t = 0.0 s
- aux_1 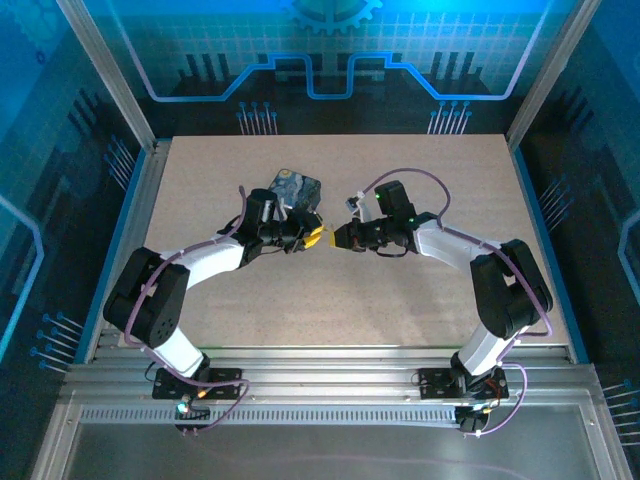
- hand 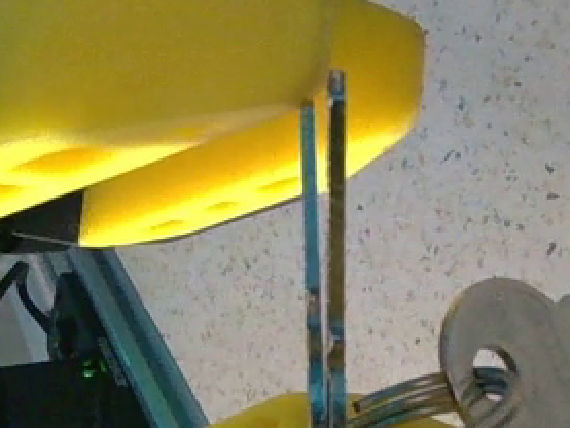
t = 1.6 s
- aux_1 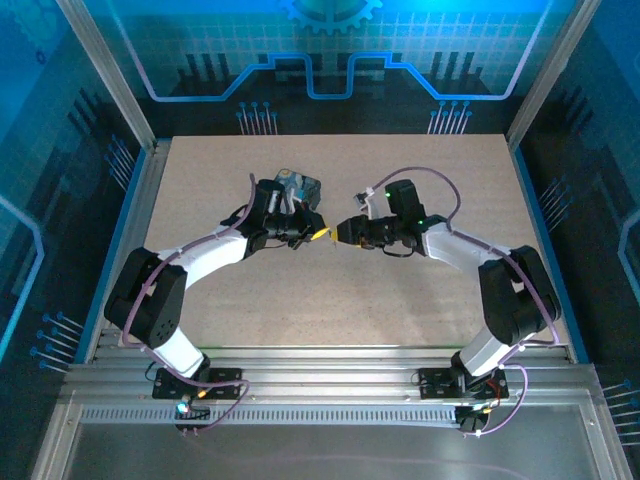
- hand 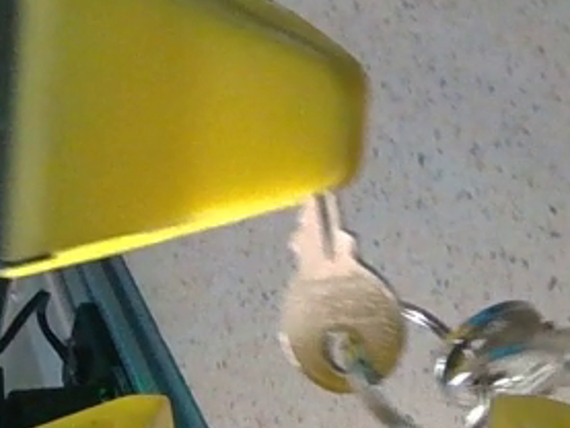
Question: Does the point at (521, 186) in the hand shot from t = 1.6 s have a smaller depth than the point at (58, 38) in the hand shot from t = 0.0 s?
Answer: No.

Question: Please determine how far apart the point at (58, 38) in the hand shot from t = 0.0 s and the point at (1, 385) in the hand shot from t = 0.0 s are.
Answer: 43.7cm.

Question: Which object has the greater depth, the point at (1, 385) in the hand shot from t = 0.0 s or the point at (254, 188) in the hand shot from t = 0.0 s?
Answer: The point at (1, 385) in the hand shot from t = 0.0 s.

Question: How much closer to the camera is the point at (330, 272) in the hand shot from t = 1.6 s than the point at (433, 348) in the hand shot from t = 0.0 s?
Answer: 16.6cm.

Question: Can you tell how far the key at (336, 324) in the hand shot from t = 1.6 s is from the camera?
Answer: 9.8cm.

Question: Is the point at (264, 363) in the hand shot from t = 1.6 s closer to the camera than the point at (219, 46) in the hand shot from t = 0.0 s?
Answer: No.

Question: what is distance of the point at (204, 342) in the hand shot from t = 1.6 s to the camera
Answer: 44.0cm.

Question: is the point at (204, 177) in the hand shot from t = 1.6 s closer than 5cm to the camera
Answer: No.

